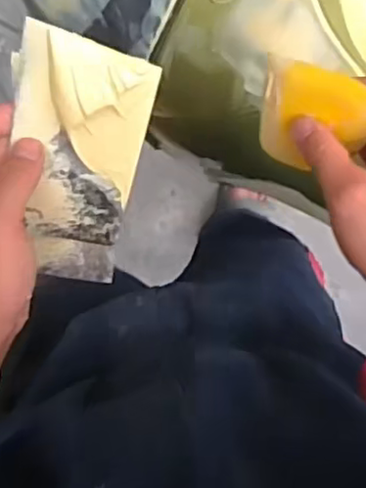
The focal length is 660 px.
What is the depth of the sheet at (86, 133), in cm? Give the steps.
Endpoints: (96, 42), (39, 273)
Real span ≈ 14.1 cm
Apparent span = √((96 − 39)² + (273 − 42)²) = 238 px
Distance from the camera = focal length × real span / apparent span = 660 × 14.1 / 238 = 39.1 cm
